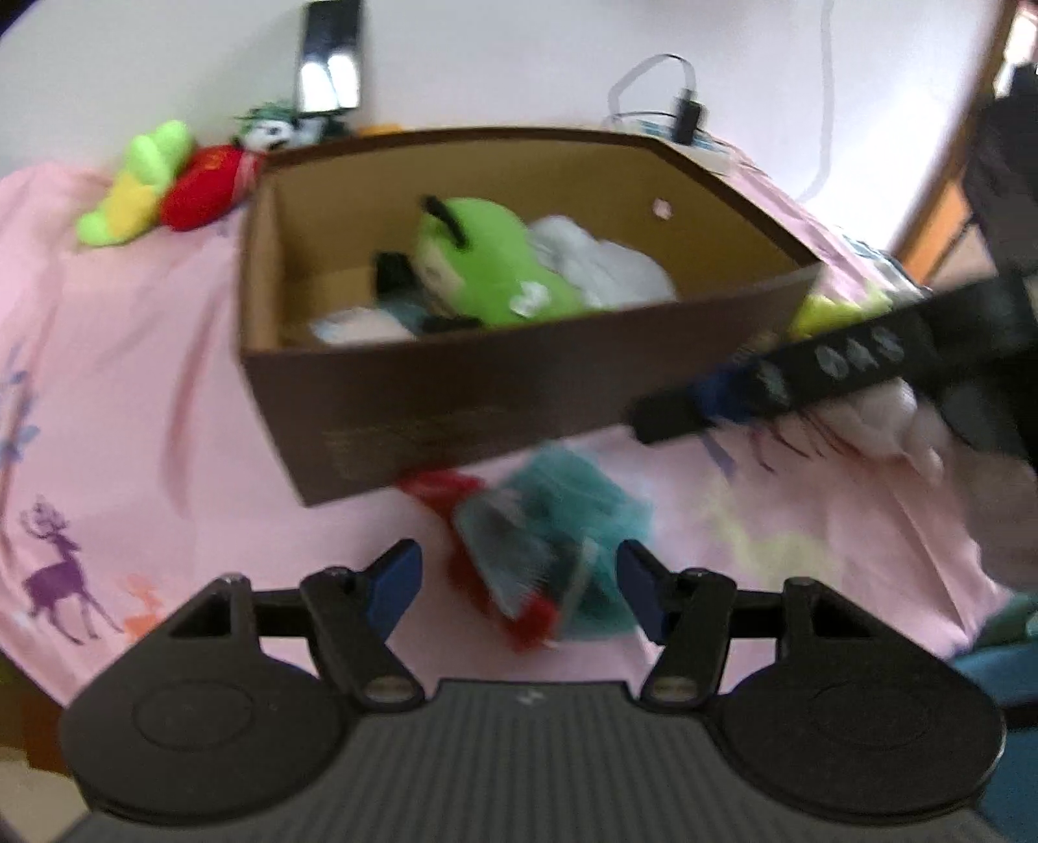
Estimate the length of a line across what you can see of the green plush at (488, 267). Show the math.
Real size ≈ 6.7 cm
Endpoints: (443, 305), (527, 237)
Size in the image = √((527 - 443)² + (305 - 237)²) = 108 px
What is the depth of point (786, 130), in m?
0.74
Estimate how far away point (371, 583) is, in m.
0.10
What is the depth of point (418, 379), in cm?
17.4
